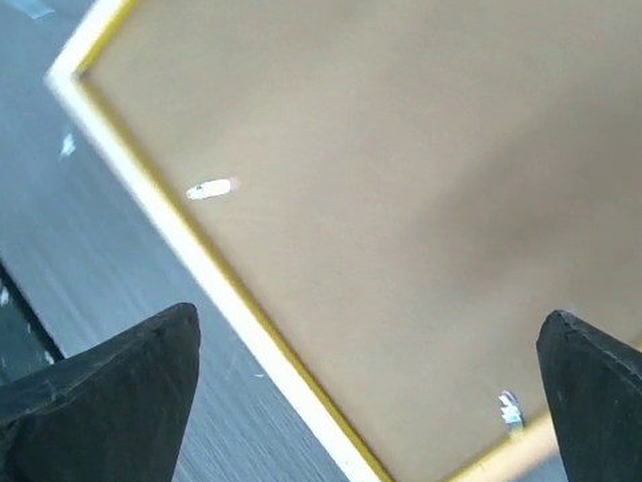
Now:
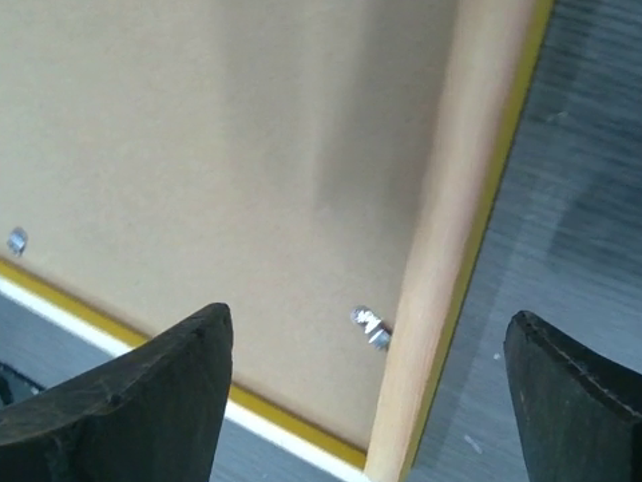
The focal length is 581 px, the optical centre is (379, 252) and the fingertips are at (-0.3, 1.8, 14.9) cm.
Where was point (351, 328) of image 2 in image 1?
[488, 403]
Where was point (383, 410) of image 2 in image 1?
[476, 471]
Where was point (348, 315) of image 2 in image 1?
[494, 391]
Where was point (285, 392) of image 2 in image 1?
[375, 424]
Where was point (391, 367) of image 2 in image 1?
[511, 444]
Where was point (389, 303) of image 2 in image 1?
[535, 402]
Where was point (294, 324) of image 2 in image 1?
[440, 380]
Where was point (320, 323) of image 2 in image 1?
[459, 386]
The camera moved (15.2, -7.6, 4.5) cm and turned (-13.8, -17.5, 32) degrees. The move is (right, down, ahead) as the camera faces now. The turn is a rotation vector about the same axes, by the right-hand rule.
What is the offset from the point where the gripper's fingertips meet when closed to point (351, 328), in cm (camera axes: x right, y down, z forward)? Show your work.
Same point in image 1: (488, 403)
Lens distortion: small
Corrected for the turn = (488, 403) rotated by (13.8, 17.5, -32) degrees = (710, 135)
Parallax in x = 710 − 351 = 359 px
Pixels from centre = 710 − 379 = 331 px
Depth = (focal length × move right − pixels from centre × move ahead) / parallax = (581 × 15.2 − 331 × 4.5) / 359 = (8831.2 − 1489.5) / 359 = 7341.7 / 359 = 20.5 cm
Right of the camera = (x − centre x) × depth / focal length = (351 − 379) × 20.5 / 581 = -1.0 cm
Down from the camera = (y − centre y) × depth / focal length = (328 − 252) × 20.5 / 581 = 2.7 cm
From the fingertips = (right, down, depth) − fingertips = (-1.0, 2.7, 20.5) − (-0.3, 1.8, 14.9) = (-0.7, 0.9, 5.6) cm
Between the fingers? no
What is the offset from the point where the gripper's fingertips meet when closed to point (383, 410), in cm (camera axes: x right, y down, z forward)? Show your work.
Same point in image 1: (476, 471)
Lens distortion: small
Corrected for the turn = (476, 471) rotated by (13.8, 17.5, -32) degrees = (732, 205)
Parallax in x = 732 − 383 = 349 px
Pixels from centre = 732 − 379 = 353 px
Depth = (focal length × move right − pixels from centre × move ahead) / parallax = (581 × 15.2 − 353 × 4.5) / 349 = (8831.2 − 1588.5) / 349 = 7242.7 / 349 = 20.8 cm
Right of the camera = (x − centre x) × depth / focal length = (383 − 379) × 20.8 / 581 = 0.1 cm
Down from the camera = (y − centre y) × depth / focal length = (410 − 252) × 20.8 / 581 = 5.7 cm
From the fingertips = (right, down, depth) − fingertips = (0.1, 5.7, 20.8) − (-0.3, 1.8, 14.9) = (0.4, 3.9, 5.9) cm
Between the fingers? no
